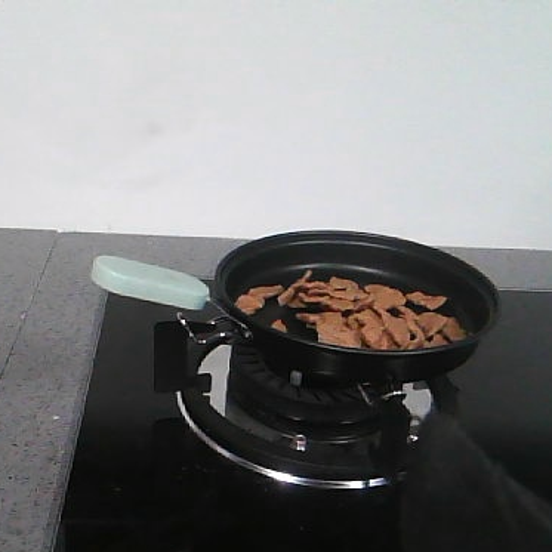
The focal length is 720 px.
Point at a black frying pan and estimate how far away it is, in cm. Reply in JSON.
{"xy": [406, 265], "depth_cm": 48.8}
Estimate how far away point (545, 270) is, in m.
0.67
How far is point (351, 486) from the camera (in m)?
0.40
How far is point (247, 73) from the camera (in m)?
0.63
